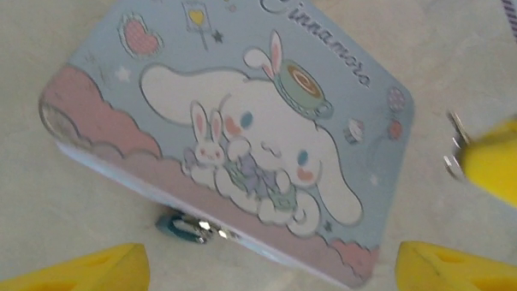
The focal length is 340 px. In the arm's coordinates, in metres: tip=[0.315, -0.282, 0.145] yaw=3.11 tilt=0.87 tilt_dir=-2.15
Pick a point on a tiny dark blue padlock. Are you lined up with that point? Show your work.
Tiny dark blue padlock: pixel (189, 226)
Spot straight below the gripper: (158, 239)
Offset right in the image: about 0.005 m
Offset up in the image: about 0.007 m
Image right, in the arm's axes = (cos(yaw), sin(yaw)) = (cos(3.11), sin(3.11)) = (-1.000, 0.032)
Image up, in the arm's axes = (-sin(yaw), cos(yaw)) = (-0.032, -1.000)
Move = offset right * image right + offset up * image up = 0.005 * (-1.000, 0.032) + 0.007 * (-0.032, -1.000) = (-0.005, -0.007) m
New position = tip + move = (0.315, -0.282) + (-0.005, -0.007) = (0.310, -0.289) m
Distance to move = sqrt((-0.005)^2 + (-0.007)^2) = 0.009 m
Lined up (within 0.02 m)? 0.009 < 0.02, so yes
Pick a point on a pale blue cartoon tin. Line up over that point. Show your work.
Pale blue cartoon tin: pixel (231, 97)
Spot straight below the gripper: (158, 239)
Offset right in the image: about 0.008 m
Offset up in the image: about 0.064 m
Image right, in the arm's axes = (cos(yaw), sin(yaw)) = (cos(3.11), sin(3.11)) = (-1.000, 0.032)
Image up, in the arm's axes = (-sin(yaw), cos(yaw)) = (-0.032, -1.000)
Move = offset right * image right + offset up * image up = 0.008 * (-1.000, 0.032) + 0.064 * (-0.032, -1.000) = (-0.010, -0.064) m
New position = tip + move = (0.315, -0.282) + (-0.010, -0.064) = (0.305, -0.346) m
Distance to move = sqrt((-0.010)^2 + (-0.064)^2) = 0.065 m
Lined up to begin with (within 0.02 m)? 0.065 >= 0.02, so no
